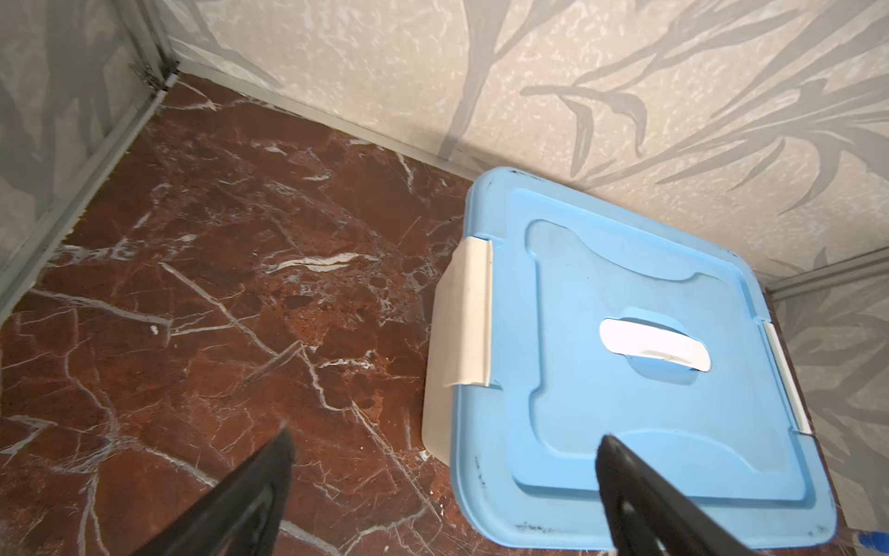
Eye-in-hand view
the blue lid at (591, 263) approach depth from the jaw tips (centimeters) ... 16.9
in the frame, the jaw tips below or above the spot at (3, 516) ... above
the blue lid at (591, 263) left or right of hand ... right
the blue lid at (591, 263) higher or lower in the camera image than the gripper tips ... higher
